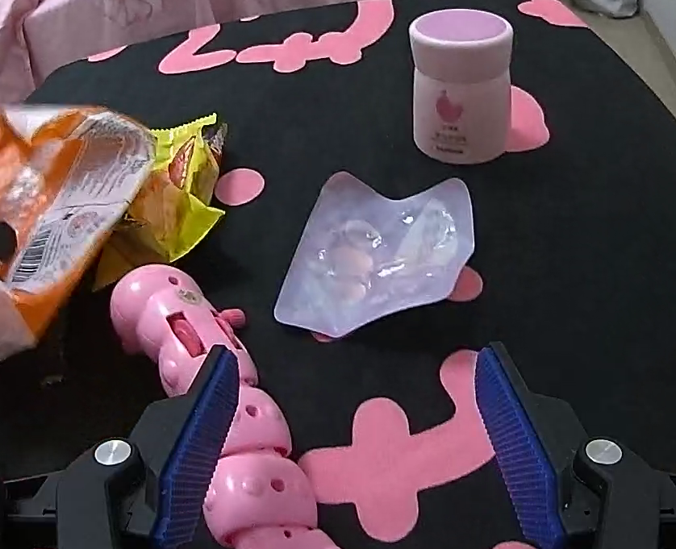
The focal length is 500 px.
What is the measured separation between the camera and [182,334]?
0.157 meters

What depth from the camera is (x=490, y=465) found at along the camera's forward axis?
0.143m

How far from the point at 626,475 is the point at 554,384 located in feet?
0.305

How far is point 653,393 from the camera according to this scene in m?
0.145

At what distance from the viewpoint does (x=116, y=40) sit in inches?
21.57

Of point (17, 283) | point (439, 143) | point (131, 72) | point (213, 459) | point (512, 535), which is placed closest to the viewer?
point (213, 459)

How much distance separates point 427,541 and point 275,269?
0.126m

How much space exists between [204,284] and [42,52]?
0.629 meters

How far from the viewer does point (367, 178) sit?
9.57 inches

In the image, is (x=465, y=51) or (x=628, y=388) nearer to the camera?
(x=628, y=388)

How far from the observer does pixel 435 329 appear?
0.181 metres

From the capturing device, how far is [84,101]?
37.2cm

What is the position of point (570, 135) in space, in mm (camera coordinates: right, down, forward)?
(127, -74, 244)

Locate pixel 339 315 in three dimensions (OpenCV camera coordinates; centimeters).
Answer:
(0.0, 1.6, 18.9)

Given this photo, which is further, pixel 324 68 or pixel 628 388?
pixel 324 68

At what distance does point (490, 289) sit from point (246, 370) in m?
0.097

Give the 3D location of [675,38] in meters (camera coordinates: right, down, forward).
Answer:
(0.913, -0.619, 1.007)

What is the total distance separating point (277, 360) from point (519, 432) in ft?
0.365

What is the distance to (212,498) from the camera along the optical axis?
0.408ft

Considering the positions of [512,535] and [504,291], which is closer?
[512,535]

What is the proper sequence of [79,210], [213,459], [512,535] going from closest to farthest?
[213,459]
[512,535]
[79,210]

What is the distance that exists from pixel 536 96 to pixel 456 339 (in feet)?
0.594

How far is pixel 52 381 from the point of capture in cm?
18.8
